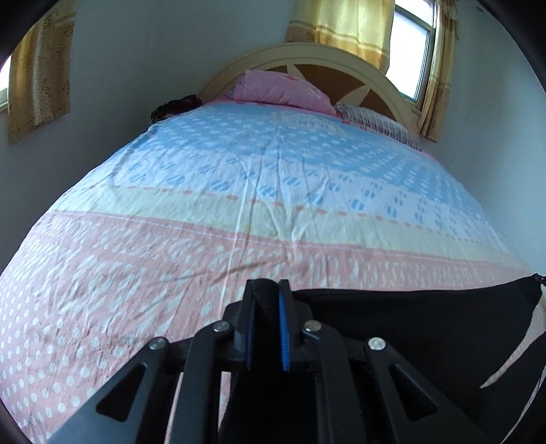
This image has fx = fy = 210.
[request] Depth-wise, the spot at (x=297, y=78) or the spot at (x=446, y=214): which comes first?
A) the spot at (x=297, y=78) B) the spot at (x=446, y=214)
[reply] B)
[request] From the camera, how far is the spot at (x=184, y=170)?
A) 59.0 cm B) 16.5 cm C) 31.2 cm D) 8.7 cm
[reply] C)
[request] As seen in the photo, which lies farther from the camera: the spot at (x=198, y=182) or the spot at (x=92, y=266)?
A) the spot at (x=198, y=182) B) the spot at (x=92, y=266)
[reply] A)
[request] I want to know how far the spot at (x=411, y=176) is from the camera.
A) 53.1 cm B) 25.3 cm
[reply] A)
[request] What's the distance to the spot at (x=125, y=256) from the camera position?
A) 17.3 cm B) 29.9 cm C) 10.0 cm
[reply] A)
